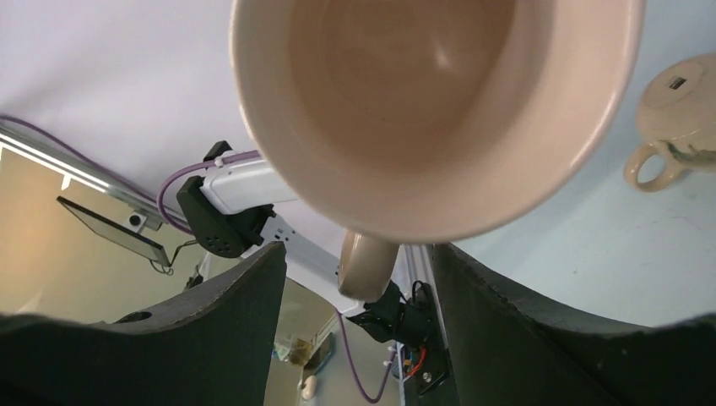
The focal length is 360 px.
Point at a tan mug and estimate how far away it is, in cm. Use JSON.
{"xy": [677, 105], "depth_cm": 31.9}
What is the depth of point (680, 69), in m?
0.332
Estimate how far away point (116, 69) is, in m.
0.702
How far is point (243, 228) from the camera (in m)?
0.459
